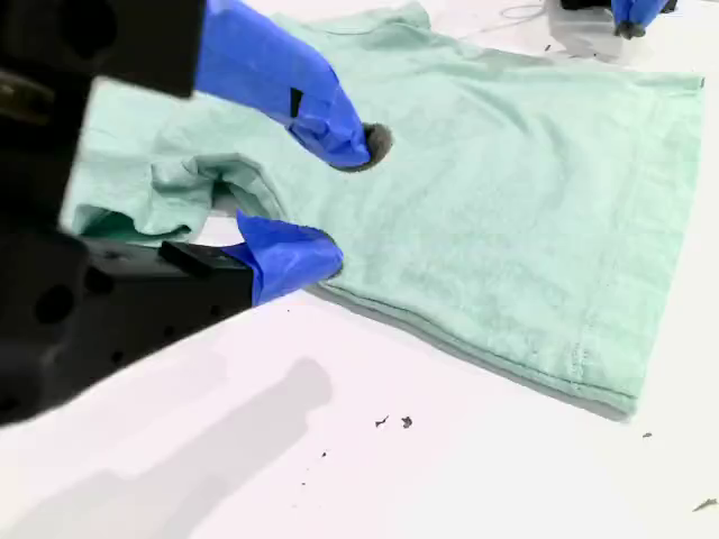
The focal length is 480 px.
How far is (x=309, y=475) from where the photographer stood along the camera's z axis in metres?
0.120

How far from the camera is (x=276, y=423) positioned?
0.427ft

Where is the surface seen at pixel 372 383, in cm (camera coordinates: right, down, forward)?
(-0.3, 3.9, 13.9)

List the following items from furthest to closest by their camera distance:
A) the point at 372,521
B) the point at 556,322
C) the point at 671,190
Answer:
the point at 671,190
the point at 556,322
the point at 372,521

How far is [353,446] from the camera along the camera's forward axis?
4.94 inches

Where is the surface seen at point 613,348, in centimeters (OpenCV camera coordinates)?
(6.7, 2.9, 14.3)

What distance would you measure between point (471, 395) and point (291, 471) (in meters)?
0.052

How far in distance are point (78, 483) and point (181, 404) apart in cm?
2.8

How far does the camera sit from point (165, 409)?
0.134 m

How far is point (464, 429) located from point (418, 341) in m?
0.032

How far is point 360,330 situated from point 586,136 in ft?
0.511

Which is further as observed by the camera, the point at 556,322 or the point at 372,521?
the point at 556,322

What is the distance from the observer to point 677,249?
17.7 cm

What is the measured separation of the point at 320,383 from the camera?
13.9cm

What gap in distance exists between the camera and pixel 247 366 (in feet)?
0.472

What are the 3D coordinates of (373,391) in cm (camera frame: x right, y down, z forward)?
(-0.3, 4.1, 13.8)

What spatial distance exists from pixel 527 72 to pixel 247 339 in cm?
23.8

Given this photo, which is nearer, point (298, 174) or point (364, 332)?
point (364, 332)

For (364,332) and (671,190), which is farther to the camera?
(671,190)

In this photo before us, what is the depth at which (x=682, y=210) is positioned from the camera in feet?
0.632

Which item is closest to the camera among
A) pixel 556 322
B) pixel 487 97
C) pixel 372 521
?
pixel 372 521

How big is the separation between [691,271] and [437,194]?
9.5 centimetres

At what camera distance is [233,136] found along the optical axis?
22.8 centimetres
